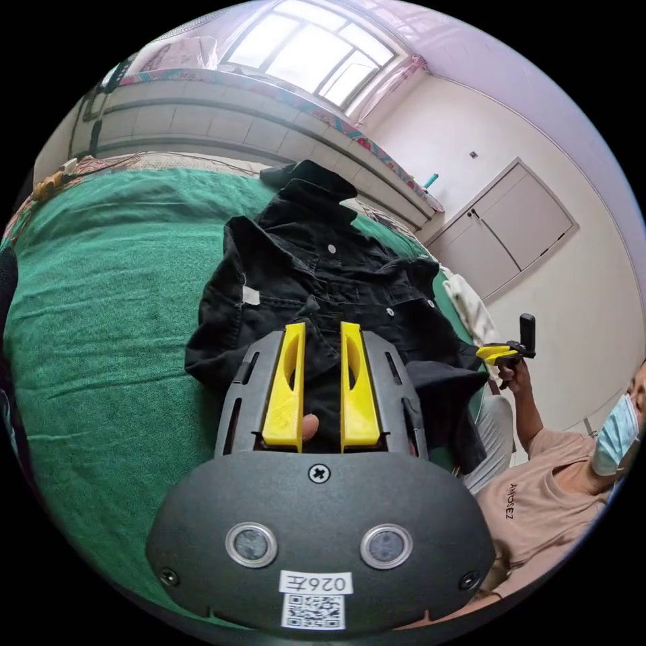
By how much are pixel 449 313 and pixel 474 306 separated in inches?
8.63

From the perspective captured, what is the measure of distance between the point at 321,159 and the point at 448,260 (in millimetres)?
1981

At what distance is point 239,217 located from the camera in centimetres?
20.4

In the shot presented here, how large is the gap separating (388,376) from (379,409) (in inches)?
0.75

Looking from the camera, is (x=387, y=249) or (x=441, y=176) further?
(x=441, y=176)

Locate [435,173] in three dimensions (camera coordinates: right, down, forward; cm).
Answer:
(141.9, -200.5, 170.4)

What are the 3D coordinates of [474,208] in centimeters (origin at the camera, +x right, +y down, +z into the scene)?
(183.9, -149.2, 162.9)

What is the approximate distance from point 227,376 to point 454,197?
2969 millimetres

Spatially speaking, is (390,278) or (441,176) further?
(441,176)

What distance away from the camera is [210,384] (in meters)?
0.128

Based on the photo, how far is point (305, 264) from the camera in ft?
0.959

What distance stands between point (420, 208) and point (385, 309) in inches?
90.63

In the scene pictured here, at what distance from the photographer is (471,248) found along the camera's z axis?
71.65 inches

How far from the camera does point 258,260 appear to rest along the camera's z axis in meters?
0.237

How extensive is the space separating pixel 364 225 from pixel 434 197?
2459mm

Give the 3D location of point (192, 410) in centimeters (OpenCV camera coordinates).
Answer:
(-11.3, 6.9, 12.8)

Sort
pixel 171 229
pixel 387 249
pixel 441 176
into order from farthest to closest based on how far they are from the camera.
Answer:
pixel 441 176, pixel 387 249, pixel 171 229

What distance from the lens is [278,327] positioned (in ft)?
0.682

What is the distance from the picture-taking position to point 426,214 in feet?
6.593

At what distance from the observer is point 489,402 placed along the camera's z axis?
44.4 centimetres

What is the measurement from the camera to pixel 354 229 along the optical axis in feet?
1.400

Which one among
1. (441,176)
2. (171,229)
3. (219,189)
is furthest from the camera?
(441,176)

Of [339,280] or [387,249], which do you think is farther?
[387,249]
